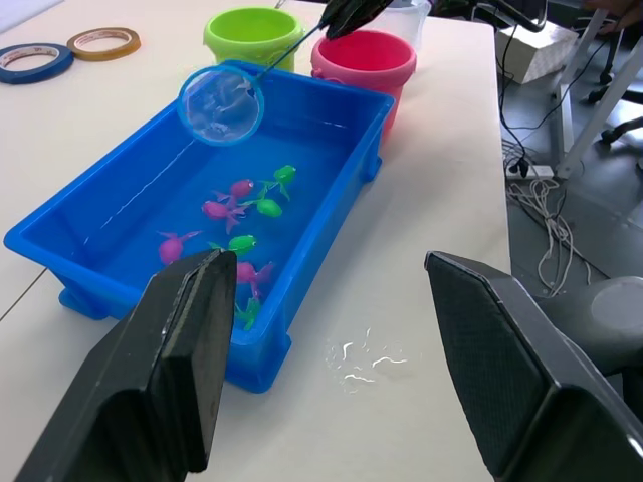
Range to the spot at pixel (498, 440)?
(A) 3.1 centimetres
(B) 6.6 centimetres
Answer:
(B) 6.6 centimetres
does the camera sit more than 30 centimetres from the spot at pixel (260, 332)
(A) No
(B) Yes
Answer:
(A) No
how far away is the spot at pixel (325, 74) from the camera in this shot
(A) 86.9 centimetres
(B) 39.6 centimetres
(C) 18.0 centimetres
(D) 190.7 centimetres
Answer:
(B) 39.6 centimetres
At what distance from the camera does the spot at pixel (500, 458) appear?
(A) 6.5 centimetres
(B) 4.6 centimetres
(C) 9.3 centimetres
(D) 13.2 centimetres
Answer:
(A) 6.5 centimetres
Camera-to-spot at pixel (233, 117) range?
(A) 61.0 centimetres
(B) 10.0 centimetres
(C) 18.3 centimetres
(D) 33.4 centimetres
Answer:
(D) 33.4 centimetres
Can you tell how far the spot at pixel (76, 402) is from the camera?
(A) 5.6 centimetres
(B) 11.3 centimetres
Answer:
(A) 5.6 centimetres
